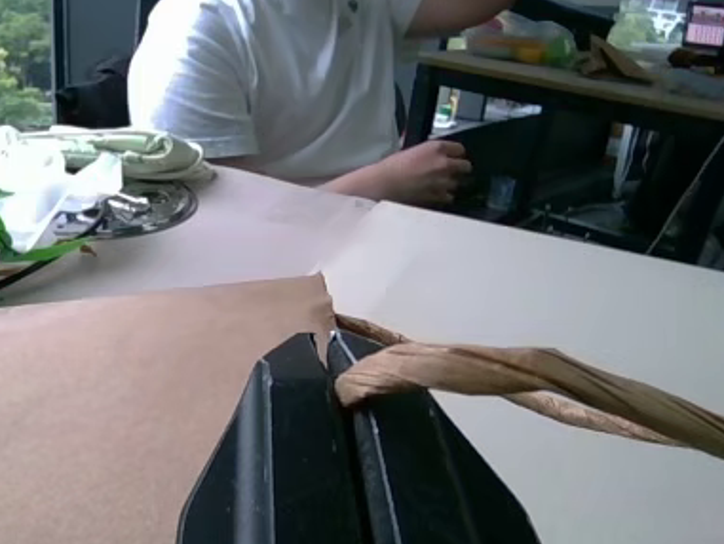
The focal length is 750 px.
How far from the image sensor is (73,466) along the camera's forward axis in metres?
0.151

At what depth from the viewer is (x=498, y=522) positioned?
0.065 metres

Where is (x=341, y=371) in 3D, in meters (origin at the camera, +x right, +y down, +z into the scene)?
(-0.002, 0.011, 0.079)

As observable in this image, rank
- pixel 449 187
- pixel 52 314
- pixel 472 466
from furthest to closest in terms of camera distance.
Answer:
pixel 449 187
pixel 52 314
pixel 472 466

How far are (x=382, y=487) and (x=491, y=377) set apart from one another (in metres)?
0.017

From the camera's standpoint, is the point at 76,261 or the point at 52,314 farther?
the point at 76,261

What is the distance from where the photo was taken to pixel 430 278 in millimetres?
573

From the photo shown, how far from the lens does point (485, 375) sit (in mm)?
76

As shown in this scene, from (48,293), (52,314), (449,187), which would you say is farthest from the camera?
(449,187)

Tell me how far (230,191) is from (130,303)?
20.77 inches

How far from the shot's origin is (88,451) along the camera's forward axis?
154 millimetres

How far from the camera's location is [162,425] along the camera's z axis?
15.8 centimetres

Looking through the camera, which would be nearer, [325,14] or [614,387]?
[614,387]

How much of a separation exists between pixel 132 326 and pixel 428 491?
5.60 inches

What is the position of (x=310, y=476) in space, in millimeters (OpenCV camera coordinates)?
(-4, 18, 65)

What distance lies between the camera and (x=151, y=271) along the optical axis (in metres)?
0.532

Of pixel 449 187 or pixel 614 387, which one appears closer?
pixel 614 387

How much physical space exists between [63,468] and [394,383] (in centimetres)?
10.5

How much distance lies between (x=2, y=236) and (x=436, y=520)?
1.560 ft

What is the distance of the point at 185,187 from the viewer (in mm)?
707

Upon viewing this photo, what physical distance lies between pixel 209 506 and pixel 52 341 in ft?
0.478

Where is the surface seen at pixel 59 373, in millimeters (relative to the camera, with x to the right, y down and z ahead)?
(-75, 25, 178)

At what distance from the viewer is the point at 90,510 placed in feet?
0.461
